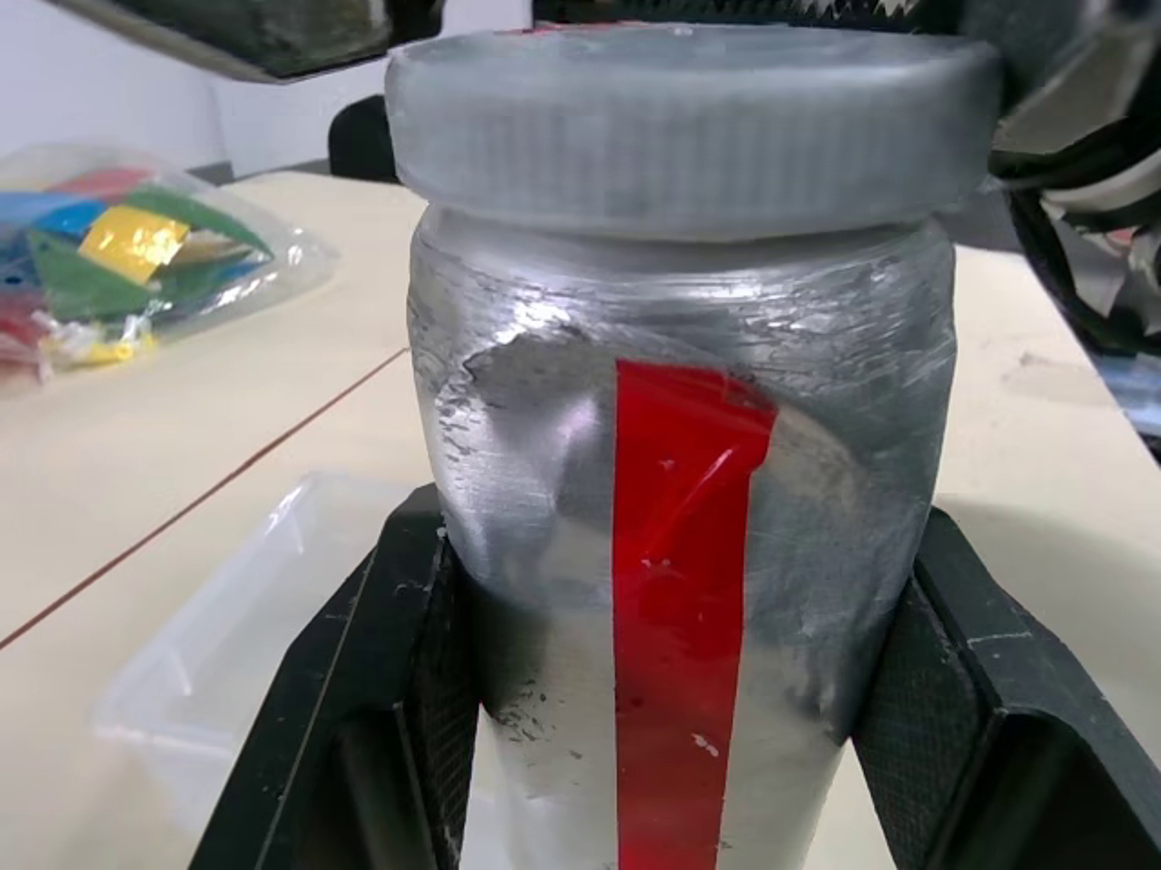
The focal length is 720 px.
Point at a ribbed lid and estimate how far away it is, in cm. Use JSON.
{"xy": [791, 153], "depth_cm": 5.0}
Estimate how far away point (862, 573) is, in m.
0.06
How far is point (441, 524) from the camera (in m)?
0.08
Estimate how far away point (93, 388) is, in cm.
34.9
